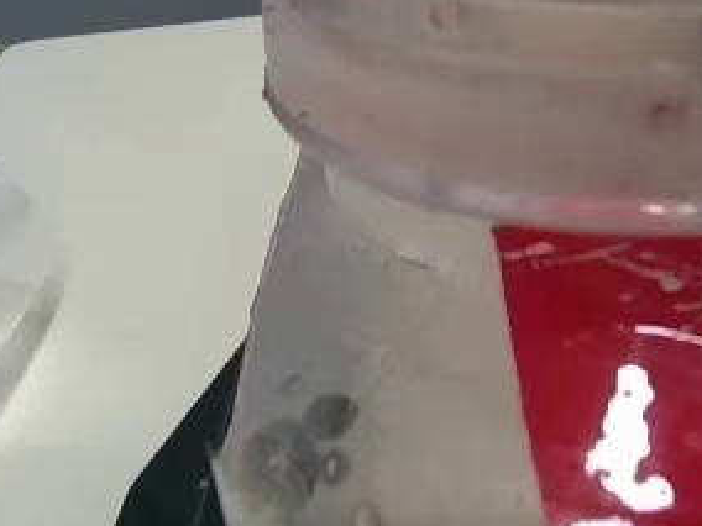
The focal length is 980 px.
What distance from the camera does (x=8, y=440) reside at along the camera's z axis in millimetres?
278

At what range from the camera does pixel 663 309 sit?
0.192 feet

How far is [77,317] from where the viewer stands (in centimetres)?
31.9

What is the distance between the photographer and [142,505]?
7.0 cm

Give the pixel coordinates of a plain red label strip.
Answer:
(671, 492)

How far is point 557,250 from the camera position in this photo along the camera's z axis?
5.9 centimetres

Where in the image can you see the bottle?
(643, 413)

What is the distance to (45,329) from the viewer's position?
317 mm

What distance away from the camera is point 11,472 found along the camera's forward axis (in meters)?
0.268

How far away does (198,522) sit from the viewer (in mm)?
66
